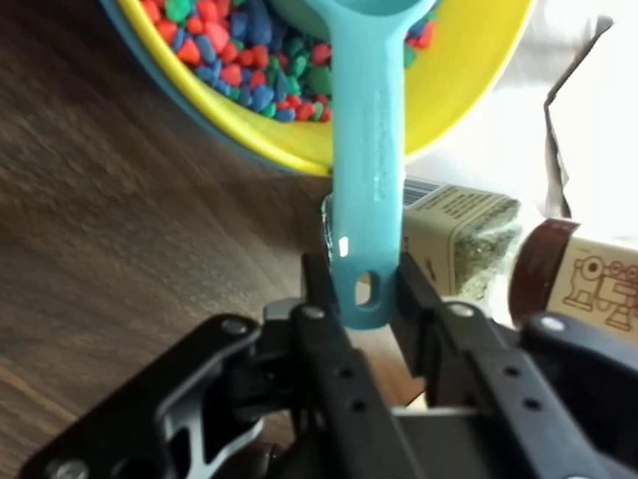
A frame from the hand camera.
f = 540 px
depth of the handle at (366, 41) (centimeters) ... 15
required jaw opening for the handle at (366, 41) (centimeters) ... 2
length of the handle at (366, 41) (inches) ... 3
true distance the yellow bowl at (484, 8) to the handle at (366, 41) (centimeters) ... 9
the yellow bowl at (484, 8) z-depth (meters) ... 0.21
